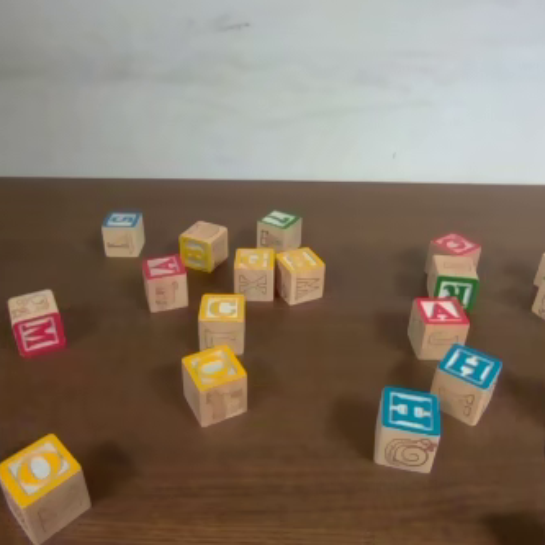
Rotate this picture by 180°. Which side is the pale square-edged wooden cube at (408,432) on relative to the block at (41,472), right or left?
left
Measured horizontally, which is nearer the left border of the photo: the pale square-edged wooden cube at (408,432) or the block at (41,472)?
the block
